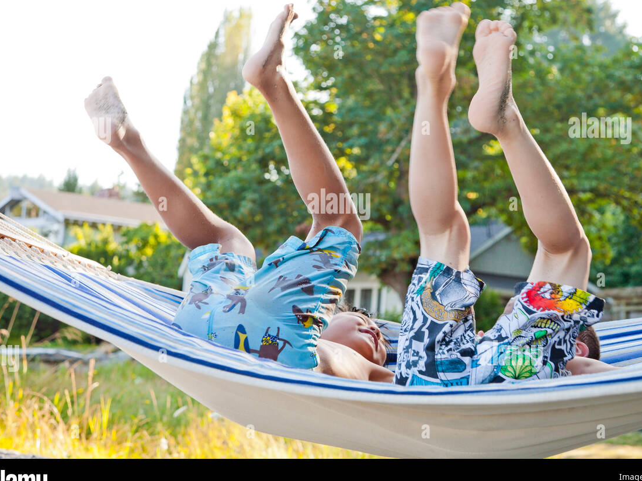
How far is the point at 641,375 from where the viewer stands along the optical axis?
3.37 feet

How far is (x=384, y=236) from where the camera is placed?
26.2 ft

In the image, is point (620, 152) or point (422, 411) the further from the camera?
point (620, 152)

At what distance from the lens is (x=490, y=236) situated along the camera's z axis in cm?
1050

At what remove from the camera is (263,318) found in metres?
1.48

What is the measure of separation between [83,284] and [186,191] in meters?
0.36

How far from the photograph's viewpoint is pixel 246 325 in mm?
1489

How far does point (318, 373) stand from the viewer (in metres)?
1.20

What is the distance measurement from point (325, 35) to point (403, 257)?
3.08m

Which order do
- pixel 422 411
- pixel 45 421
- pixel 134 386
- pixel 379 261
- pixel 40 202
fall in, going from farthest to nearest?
pixel 40 202, pixel 379 261, pixel 134 386, pixel 45 421, pixel 422 411

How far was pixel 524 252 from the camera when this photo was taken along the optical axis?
11583 mm

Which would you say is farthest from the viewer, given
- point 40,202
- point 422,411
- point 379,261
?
point 40,202

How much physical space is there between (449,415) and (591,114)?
23.9 ft

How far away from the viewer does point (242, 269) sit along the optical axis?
5.60ft

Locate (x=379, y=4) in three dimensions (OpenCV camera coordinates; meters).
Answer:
(0.76, -3.09, 8.23)

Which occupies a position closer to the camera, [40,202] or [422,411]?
[422,411]

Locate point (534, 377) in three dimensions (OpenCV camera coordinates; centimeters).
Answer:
(44, 28, 131)

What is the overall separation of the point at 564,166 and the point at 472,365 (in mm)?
6563

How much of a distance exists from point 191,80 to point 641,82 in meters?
17.5

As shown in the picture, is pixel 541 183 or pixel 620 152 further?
pixel 620 152

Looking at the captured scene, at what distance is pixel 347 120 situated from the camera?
7448mm

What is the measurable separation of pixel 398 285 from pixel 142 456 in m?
4.79
